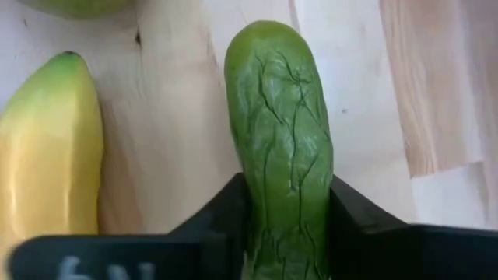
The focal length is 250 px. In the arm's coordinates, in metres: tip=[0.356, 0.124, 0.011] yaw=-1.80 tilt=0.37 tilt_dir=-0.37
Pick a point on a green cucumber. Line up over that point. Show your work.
Green cucumber: pixel (281, 117)
Where the gripper would land: (274, 183)
Error right in the picture ≈ -0.002 m
Error up in the picture ≈ 0.026 m
Picture right, in the arm's axes = (cos(yaw), sin(yaw)) = (cos(-1.80), sin(-1.80)) = (-0.227, -0.974)
Picture up, in the arm's axes = (-sin(yaw), cos(yaw)) = (0.974, -0.227)
Move = error right * picture right + error up * picture up = -0.002 * (-0.227, -0.974) + 0.026 * (0.974, -0.227) = (0.026, -0.004) m
New position = tip + move = (0.356, 0.124) + (0.026, -0.004) = (0.382, 0.120) m
Distance to move = sqrt(0.026^2 + (-0.004)^2) = 0.026 m
Lined up already (within 0.02 m)? 0.026 >= 0.02, so no
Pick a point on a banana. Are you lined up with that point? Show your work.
Banana: pixel (47, 148)
Where the gripper would land: (274, 183)
Error right in the picture ≈ -0.089 m
Error up in the picture ≈ 0.014 m
Picture right, in the arm's axes = (cos(yaw), sin(yaw)) = (cos(-1.80), sin(-1.80)) = (-0.227, -0.974)
Picture up, in the arm's axes = (-sin(yaw), cos(yaw)) = (0.974, -0.227)
Move = error right * picture right + error up * picture up = -0.089 * (-0.227, -0.974) + 0.014 * (0.974, -0.227) = (0.034, 0.084) m
New position = tip + move = (0.356, 0.124) + (0.034, 0.084) = (0.390, 0.208) m
Distance to move = sqrt(0.034^2 + 0.084^2) = 0.091 m
Lined up (within 0.02 m)? 0.091 >= 0.02, so no
